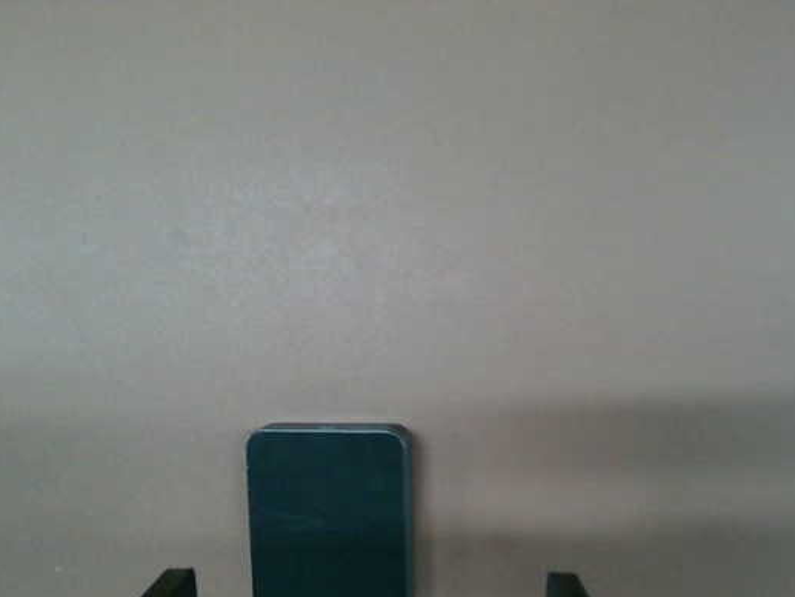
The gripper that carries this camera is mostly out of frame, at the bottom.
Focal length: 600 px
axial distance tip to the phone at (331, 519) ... 9.3cm.
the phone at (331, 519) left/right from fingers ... Left: 2.5cm.
